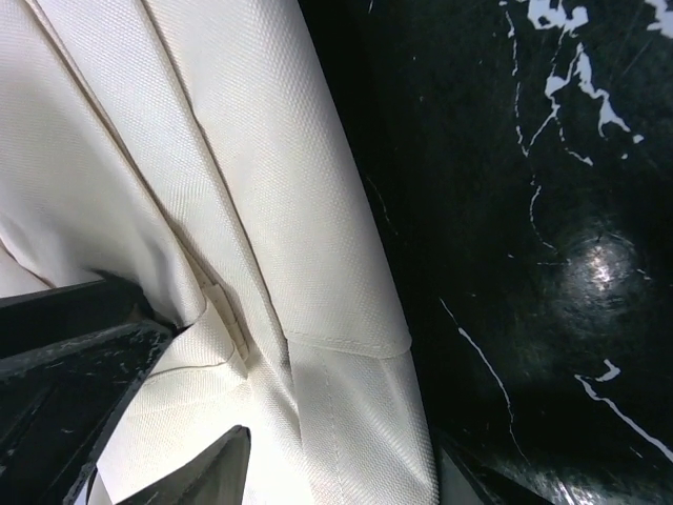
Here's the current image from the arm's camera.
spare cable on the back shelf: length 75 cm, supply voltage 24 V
How far into the scene is the spot at column 315, row 263, counting from the camera?
13.5 cm

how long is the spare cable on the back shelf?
The spare cable is 75 cm long.

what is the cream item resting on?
It's resting on a glossy black surface with pale cracks and chips.

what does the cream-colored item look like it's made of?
It looks like woven fabric with stitched seams.

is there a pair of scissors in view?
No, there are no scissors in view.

